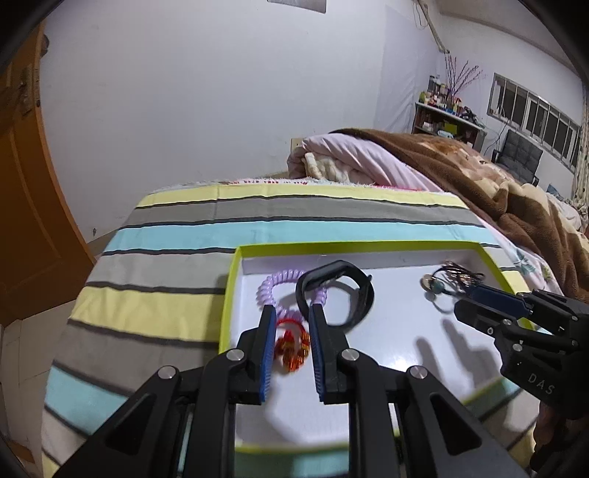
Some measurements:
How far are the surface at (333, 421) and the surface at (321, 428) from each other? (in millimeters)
I'd say 9 millimeters.

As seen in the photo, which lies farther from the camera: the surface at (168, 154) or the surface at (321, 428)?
That's the surface at (168, 154).

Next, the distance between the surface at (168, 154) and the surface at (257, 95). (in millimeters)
My estimate is 548 millimeters.

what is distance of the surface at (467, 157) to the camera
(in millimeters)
About 830 millimeters from the camera.

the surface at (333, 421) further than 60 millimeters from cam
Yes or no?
Yes.

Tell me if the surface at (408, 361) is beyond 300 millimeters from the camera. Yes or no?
No.

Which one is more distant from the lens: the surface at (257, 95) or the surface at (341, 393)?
The surface at (257, 95), by depth.

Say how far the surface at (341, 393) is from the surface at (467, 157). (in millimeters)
Roughly 1302 millimeters in a straight line.

